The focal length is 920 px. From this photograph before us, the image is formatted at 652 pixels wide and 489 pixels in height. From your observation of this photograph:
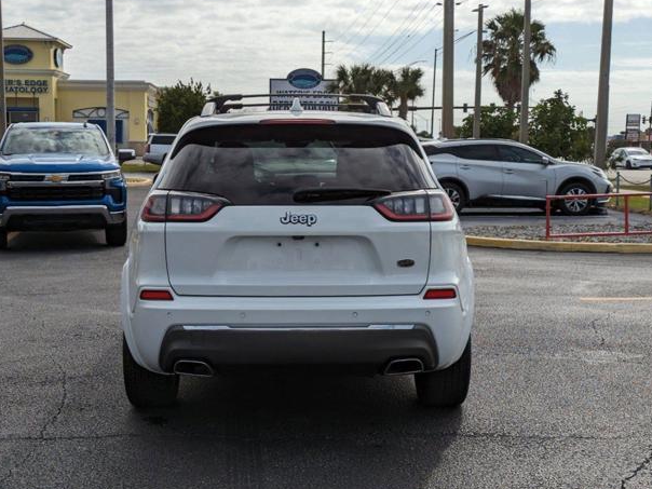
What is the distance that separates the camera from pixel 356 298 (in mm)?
4556

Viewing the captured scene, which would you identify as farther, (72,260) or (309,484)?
(72,260)

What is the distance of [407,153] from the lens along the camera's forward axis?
482 centimetres

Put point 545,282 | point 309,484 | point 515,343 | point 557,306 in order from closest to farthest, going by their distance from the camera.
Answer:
point 309,484, point 515,343, point 557,306, point 545,282

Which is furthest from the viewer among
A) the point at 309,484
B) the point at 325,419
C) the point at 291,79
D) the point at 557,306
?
the point at 291,79

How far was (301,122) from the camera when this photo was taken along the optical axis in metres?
4.80

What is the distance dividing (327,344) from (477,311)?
13.3 ft

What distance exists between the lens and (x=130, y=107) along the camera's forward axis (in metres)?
65.3

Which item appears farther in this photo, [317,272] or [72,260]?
[72,260]

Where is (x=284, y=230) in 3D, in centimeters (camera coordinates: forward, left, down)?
(453, 20, -7)

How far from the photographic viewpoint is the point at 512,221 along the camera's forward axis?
18.4m

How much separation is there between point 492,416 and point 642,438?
0.81 meters

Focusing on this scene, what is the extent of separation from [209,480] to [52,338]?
3.33 m

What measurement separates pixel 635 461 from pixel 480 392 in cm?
131

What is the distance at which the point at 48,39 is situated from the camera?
61965 millimetres

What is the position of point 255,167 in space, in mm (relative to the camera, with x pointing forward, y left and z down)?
(4693, 359, -389)

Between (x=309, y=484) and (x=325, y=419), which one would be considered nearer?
(x=309, y=484)

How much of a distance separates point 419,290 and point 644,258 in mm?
9388

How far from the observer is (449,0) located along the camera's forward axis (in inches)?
1265

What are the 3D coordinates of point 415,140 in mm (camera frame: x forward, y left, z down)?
(4896, -471, -549)

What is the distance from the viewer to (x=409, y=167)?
188 inches

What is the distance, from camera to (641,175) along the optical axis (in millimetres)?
47265

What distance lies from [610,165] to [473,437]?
3155 centimetres
